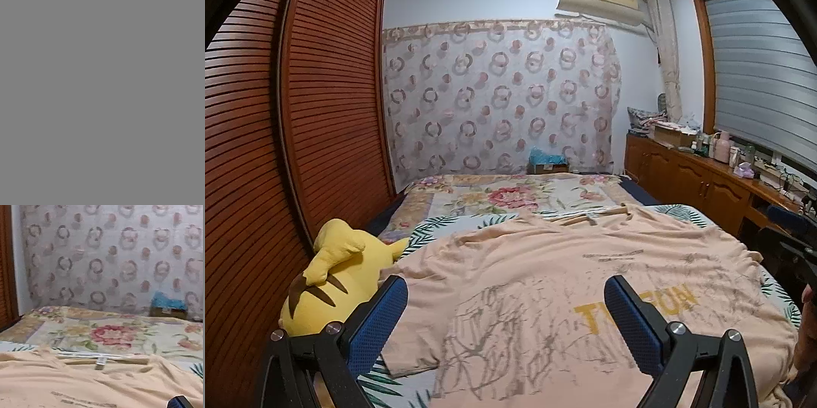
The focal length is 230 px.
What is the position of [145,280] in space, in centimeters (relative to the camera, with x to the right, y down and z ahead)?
(40.0, -23.4, 204.5)

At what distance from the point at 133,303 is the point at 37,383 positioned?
1.81 metres

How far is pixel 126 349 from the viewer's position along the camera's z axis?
103.1 cm

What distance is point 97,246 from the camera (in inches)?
81.13

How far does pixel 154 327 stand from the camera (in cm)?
129.7

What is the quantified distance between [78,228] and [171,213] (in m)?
0.86

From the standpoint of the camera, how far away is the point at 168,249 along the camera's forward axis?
1939mm

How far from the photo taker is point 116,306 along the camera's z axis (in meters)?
2.15

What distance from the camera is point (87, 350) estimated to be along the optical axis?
99.7 cm

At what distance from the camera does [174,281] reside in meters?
1.99

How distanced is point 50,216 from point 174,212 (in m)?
1.14

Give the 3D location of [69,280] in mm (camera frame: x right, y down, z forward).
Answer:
(-305, -248, 2193)

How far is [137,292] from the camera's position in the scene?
6.842ft

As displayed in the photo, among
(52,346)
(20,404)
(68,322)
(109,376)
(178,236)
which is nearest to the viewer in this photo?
(20,404)

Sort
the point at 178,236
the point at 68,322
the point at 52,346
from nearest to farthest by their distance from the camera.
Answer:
the point at 52,346
the point at 68,322
the point at 178,236

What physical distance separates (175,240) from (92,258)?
779 millimetres

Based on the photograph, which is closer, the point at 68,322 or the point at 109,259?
the point at 68,322

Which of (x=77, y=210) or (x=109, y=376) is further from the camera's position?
(x=77, y=210)

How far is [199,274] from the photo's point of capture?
1917 millimetres

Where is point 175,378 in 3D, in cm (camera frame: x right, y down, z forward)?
(13.5, 12.5, 38.5)

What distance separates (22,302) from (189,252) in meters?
1.72

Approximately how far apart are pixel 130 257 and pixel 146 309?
0.48 metres

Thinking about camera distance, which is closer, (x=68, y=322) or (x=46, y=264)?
(x=68, y=322)
